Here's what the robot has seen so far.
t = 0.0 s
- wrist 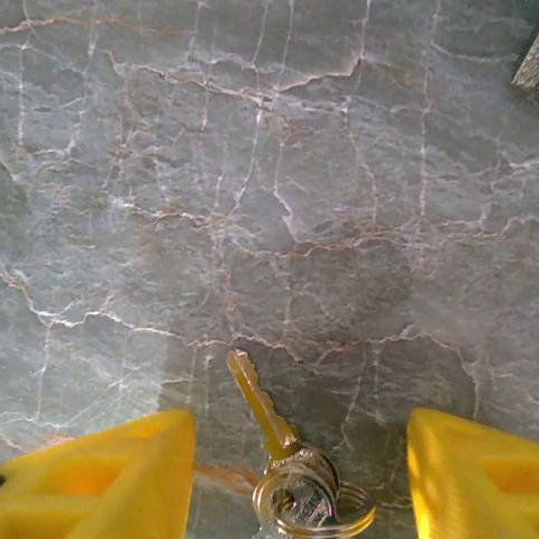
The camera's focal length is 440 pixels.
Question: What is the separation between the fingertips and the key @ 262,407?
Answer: around 1.0 centimeters

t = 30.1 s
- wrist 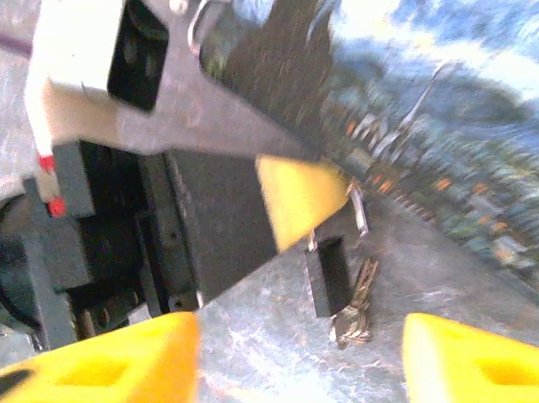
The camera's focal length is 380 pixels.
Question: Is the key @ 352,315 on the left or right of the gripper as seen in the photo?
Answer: right

